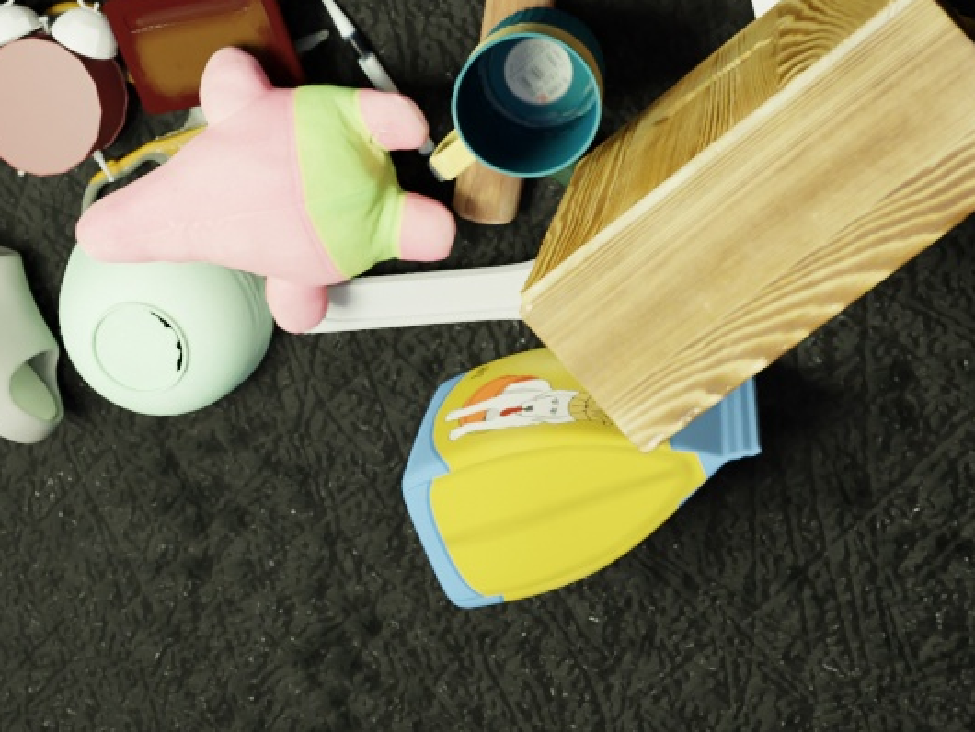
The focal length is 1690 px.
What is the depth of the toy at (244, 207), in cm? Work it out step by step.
Endpoints: (78, 243), (455, 221)
Real span: about 23.6 cm
Span in the image = sqrt((455 - 78)^2 + (243 - 221)^2) = 378 px
Depth = focal length * real span / span in the image = 1690 * 23.6 / 378 = 105.5 cm
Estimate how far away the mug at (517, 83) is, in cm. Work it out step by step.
Endpoints: (450, 96), (603, 96)
Real span: about 8.9 cm
Span in the image = 603 - 450 = 153 px
Depth = focal length * real span / span in the image = 1690 * 8.9 / 153 = 98.3 cm
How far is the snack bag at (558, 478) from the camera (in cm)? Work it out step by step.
Endpoints: (407, 512), (754, 388)
Real span: about 22.6 cm
Span in the image = sqrt((754 - 407)^2 + (512 - 388)^2) = 368 px
Depth = focal length * real span / span in the image = 1690 * 22.6 / 368 = 103.8 cm
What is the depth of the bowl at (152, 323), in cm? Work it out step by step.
Endpoints: (58, 329), (274, 329)
Real span: about 14.5 cm
Span in the image = 274 - 58 = 216 px
Depth = focal length * real span / span in the image = 1690 * 14.5 / 216 = 113.4 cm
